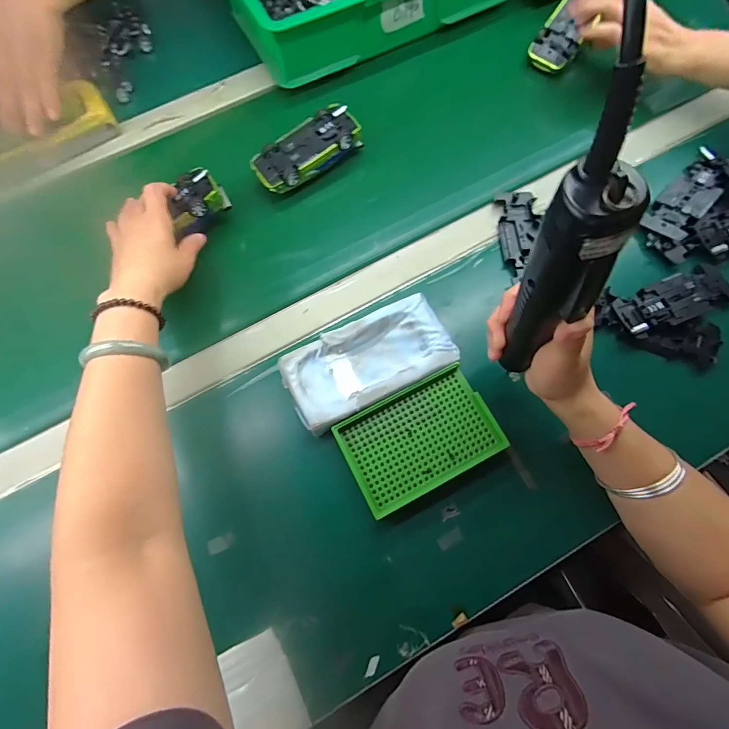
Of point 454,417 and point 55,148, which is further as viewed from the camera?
point 55,148

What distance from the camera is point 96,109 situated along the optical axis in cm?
46.7

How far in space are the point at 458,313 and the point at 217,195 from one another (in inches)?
11.42

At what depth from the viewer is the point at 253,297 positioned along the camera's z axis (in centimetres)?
46.2

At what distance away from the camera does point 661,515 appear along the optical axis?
309 millimetres

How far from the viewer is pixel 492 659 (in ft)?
0.77

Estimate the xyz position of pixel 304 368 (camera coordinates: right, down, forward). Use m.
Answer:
(-0.058, 0.003, 0.367)

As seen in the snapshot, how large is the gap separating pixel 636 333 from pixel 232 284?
438mm

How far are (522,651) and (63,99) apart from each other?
699 millimetres

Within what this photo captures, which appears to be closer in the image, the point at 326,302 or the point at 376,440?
the point at 376,440

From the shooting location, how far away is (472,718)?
205mm

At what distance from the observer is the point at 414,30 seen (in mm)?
513

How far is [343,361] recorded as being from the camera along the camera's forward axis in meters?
0.38

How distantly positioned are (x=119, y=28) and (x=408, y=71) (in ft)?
1.32

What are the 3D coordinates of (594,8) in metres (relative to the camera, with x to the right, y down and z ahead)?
(0.273, -0.425, 0.452)

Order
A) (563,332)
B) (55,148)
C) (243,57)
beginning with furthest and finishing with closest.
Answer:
(243,57), (55,148), (563,332)

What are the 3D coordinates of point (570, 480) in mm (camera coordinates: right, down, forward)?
(187, 105, 347)

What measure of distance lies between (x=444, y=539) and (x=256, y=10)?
0.60m

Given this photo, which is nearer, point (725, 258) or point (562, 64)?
point (725, 258)

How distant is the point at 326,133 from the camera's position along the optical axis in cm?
44.0

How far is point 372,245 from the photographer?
0.46 m

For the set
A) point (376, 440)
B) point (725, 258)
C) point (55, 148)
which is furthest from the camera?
point (55, 148)

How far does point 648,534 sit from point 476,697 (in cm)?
21.0
